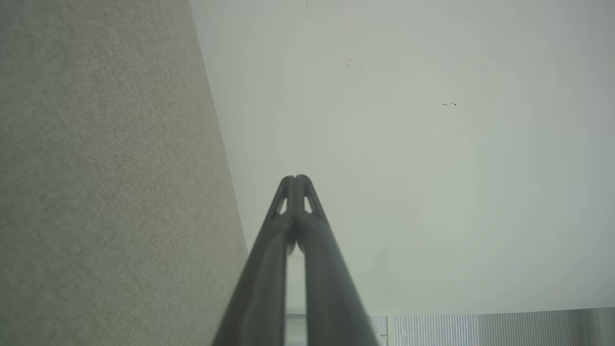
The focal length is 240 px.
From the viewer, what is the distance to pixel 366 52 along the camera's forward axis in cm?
50.6

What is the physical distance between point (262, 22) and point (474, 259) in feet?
3.418

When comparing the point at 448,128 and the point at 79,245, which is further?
the point at 448,128

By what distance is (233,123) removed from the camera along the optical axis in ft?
1.950

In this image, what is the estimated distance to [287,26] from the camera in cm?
47.6

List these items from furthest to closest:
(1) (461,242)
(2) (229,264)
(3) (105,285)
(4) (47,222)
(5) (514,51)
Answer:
(1) (461,242) > (5) (514,51) > (2) (229,264) > (3) (105,285) > (4) (47,222)

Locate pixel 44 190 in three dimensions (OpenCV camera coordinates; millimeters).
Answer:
(-141, 13, 118)

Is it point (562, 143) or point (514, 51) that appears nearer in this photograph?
point (514, 51)

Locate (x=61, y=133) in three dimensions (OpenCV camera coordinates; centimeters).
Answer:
(-14.0, -1.8, 12.7)

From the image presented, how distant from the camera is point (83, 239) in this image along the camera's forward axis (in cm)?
13.9

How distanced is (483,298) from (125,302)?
121.8 cm

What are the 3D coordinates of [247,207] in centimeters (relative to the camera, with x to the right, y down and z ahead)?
(-19.1, 13.7, 76.5)

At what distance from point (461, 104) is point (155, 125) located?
0.644 meters

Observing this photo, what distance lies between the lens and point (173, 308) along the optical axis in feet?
0.758

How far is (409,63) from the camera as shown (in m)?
0.519

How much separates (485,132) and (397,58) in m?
0.336

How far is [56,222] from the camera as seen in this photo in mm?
124

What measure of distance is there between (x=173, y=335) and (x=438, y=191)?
75.7cm

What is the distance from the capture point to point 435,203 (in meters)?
0.766

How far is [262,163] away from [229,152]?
0.308ft

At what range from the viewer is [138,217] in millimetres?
187

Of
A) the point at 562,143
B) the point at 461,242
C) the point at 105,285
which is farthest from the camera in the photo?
the point at 461,242

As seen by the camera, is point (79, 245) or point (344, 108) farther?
point (344, 108)
